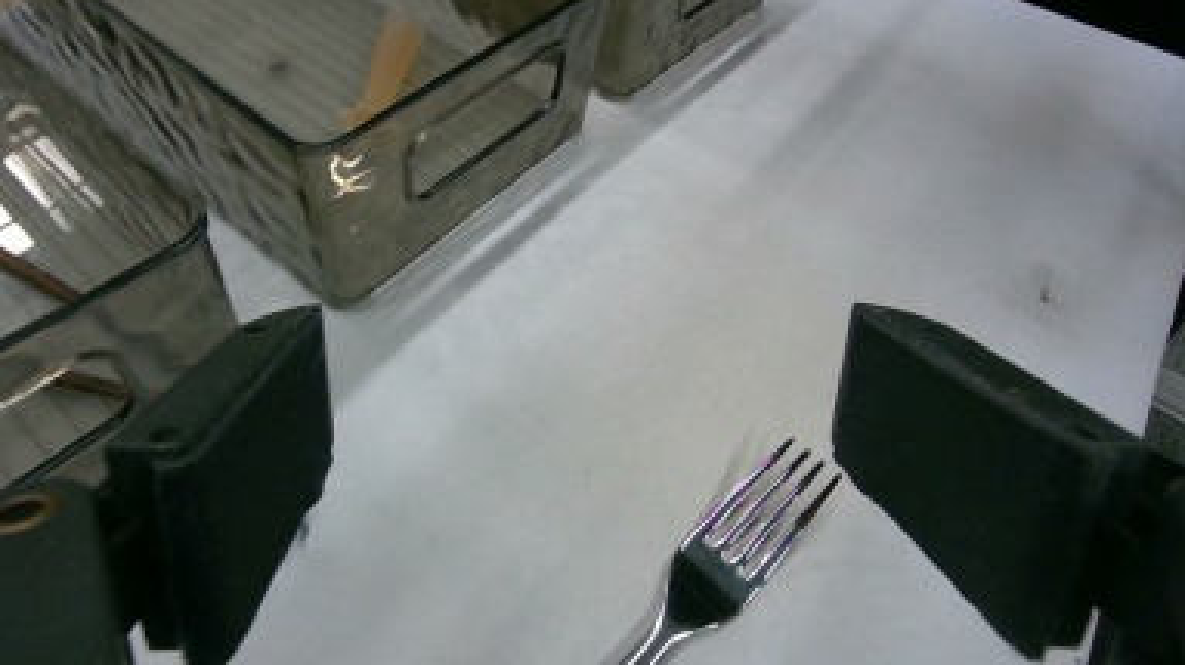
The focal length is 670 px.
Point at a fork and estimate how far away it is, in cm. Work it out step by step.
Pixel: (734, 549)
Edge pixels: (685, 539), (756, 592)
Apparent span = √((756 − 685)² + (592 − 539)²) = 89 px
True span ≈ 2.5 cm
Distance from the camera = focal length × true span ÷ apparent span = 670 × 2.5 ÷ 89 = 18.8 cm
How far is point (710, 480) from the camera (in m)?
0.216
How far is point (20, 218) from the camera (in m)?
0.247
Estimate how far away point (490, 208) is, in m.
0.279
